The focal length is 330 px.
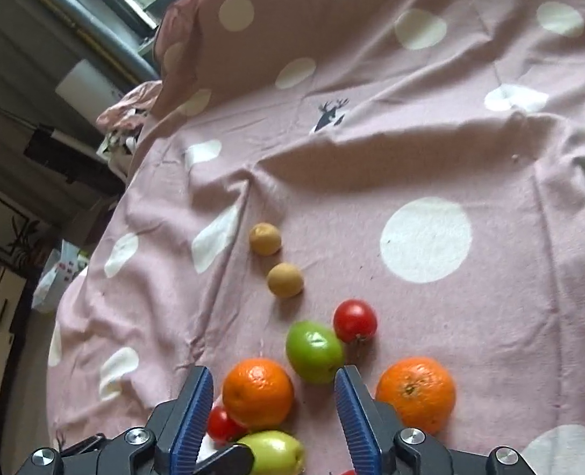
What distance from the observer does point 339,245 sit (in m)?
0.25

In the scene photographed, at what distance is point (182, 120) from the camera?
53.8 centimetres

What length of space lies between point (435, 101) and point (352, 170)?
0.11 m

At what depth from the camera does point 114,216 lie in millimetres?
492

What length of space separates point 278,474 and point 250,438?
0.091 ft

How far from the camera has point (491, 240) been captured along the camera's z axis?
0.19 metres

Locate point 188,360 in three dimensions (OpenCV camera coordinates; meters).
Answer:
(-0.076, 0.088, 0.221)

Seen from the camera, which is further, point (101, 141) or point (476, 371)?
point (101, 141)

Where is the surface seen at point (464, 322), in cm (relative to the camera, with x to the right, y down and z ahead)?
(10.3, 4.7, 17.3)

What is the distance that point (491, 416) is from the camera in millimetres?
134

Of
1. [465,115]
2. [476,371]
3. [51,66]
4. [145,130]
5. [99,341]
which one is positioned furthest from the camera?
[51,66]

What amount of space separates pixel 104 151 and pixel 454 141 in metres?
0.74

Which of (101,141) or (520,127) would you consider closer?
(520,127)

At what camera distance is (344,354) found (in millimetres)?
200

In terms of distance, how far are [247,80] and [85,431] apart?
1.782ft

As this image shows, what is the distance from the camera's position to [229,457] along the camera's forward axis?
113 mm

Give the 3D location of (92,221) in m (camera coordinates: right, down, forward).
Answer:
(-1.101, -0.127, 1.601)

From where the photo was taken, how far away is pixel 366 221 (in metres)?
0.25

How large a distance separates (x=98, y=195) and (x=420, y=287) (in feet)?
6.32

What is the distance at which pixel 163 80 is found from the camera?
22.16 inches

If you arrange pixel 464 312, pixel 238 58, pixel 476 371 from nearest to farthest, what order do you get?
pixel 476 371, pixel 464 312, pixel 238 58

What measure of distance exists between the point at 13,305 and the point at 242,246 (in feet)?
6.55

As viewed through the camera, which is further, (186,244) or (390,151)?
(186,244)
